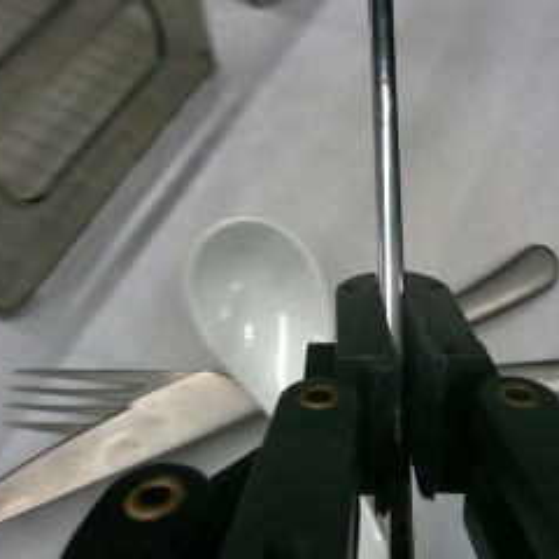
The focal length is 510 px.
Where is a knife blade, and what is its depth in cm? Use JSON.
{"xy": [178, 413], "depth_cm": 16.2}
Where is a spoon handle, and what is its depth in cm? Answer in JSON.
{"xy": [527, 273], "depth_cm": 19.6}
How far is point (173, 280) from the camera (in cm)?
19.6
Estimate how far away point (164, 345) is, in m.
0.185
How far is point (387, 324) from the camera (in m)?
0.088
